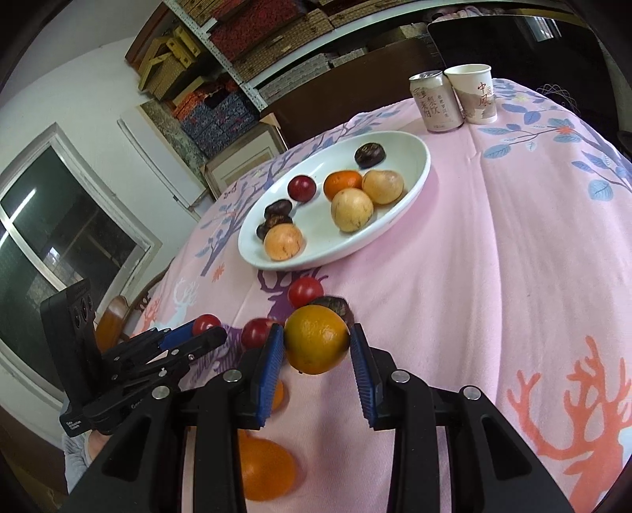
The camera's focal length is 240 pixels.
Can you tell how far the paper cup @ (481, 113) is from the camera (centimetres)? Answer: 23.0 cm
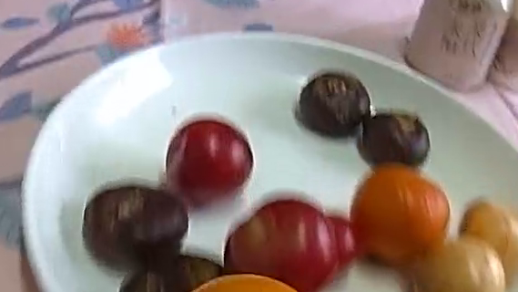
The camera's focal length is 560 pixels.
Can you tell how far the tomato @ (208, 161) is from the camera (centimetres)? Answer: 24.1 cm
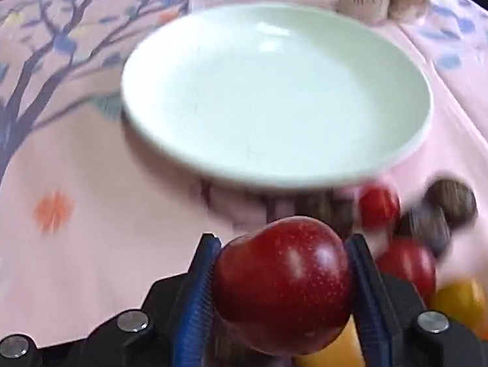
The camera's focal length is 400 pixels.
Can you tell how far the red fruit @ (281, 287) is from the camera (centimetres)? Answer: 9.2 cm
